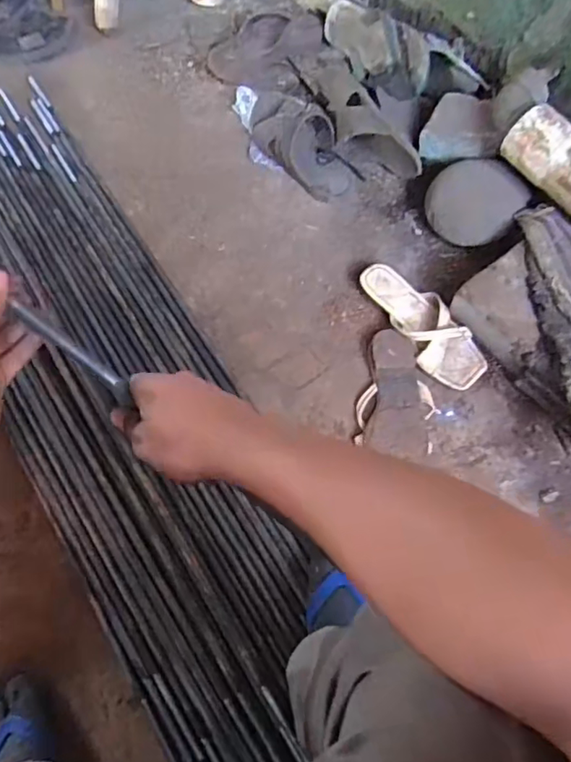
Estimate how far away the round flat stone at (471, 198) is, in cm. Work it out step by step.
Endpoints: (424, 197), (531, 197)
Physical size ≈ 17.9 cm
Size in the image = 531 - 424 = 107 px
Focal length ≈ 570 px
Distance = focal length × physical size / size in the image = 570 × 17.9 / 107 = 95.4 cm
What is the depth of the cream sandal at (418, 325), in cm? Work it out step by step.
Endpoints: (369, 265), (474, 383)
Physical size ≈ 24.6 cm
Size in the image = √((474 - 369)² + (383 - 265)²) = 158 px
Distance = focal length × physical size / size in the image = 570 × 24.6 / 158 = 88.7 cm
